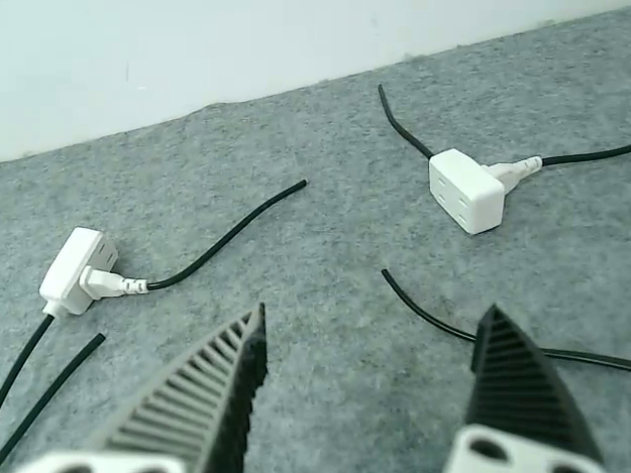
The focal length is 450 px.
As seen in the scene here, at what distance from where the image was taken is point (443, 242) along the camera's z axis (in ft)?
0.844

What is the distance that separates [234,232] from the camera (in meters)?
0.291

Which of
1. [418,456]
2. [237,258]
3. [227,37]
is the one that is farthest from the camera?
[227,37]

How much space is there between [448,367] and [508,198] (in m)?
0.116

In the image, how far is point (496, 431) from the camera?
8.1 centimetres

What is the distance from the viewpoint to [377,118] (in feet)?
1.165

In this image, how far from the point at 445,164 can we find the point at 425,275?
66mm

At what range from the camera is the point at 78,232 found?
28.0 centimetres

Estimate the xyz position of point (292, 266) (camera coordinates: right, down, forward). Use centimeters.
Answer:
(-1.4, 1.8, 26.8)

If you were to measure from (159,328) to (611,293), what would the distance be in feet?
0.760

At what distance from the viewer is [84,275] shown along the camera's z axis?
0.868 ft

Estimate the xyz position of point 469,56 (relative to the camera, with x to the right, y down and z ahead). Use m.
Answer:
(0.131, -0.152, 0.388)

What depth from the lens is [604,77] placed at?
1.087 ft

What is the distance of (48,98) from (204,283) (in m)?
0.257

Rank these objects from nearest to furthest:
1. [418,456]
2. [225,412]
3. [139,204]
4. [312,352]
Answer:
[225,412] → [418,456] → [312,352] → [139,204]

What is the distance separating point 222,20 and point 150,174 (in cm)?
13.8

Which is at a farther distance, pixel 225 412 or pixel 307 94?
pixel 307 94

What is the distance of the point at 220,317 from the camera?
0.253 m

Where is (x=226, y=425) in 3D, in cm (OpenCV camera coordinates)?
(-1.7, 3.5, 8.5)

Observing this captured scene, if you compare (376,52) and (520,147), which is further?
(376,52)

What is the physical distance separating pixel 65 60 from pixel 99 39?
0.036 metres

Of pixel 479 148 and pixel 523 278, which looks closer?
pixel 523 278

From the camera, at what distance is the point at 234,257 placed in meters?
0.282
